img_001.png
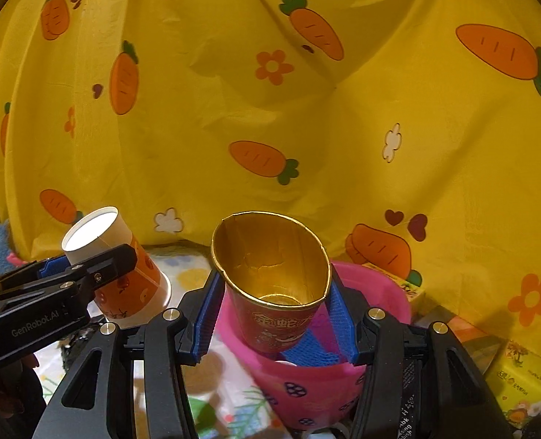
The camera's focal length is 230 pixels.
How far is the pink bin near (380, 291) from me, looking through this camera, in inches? 11.4
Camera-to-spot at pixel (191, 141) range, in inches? 18.5
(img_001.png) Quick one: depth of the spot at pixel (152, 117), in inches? 15.4
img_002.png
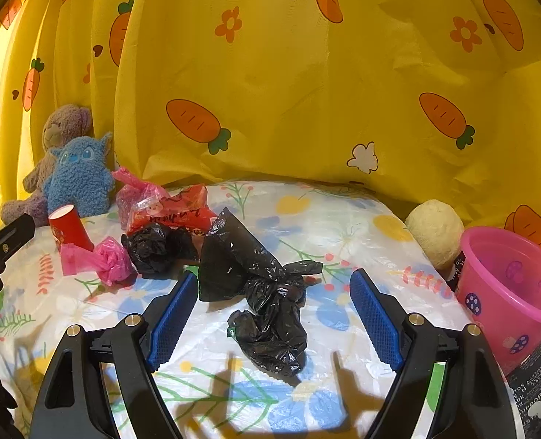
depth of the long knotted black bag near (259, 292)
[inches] 8.0
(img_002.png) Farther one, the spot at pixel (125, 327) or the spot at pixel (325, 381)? spot at pixel (325, 381)
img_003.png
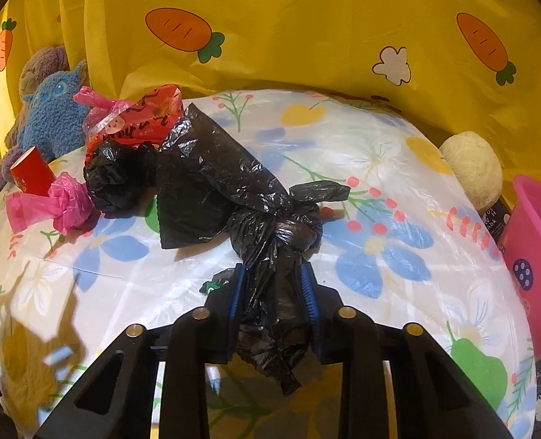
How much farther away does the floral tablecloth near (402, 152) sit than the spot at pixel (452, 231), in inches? 2.6
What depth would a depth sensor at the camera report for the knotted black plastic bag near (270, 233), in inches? 5.0
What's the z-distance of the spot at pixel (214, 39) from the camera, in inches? 11.5
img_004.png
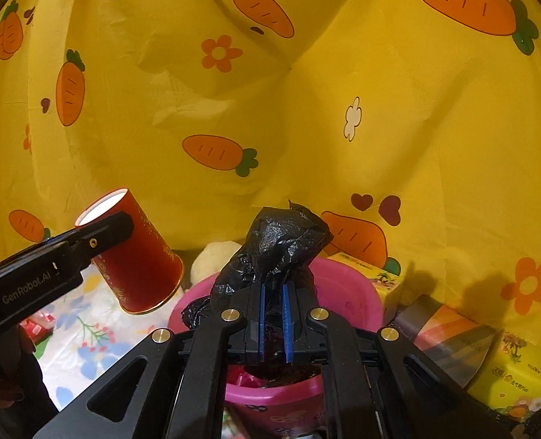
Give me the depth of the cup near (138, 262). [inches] 5.5
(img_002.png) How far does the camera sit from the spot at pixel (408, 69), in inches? 13.2
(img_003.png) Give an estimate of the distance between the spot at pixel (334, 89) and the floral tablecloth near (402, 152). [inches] 6.5
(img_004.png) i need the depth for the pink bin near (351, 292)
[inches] 10.5
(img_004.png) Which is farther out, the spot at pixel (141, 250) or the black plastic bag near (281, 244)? spot at pixel (141, 250)
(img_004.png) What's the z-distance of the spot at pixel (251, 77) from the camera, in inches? 16.2
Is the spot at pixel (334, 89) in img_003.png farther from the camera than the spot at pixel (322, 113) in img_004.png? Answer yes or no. No
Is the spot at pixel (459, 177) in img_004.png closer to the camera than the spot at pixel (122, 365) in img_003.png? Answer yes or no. No
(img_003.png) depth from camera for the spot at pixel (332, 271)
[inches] 5.8
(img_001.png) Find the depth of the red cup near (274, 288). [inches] 6.4
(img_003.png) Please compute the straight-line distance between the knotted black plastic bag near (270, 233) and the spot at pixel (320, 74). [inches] 11.4
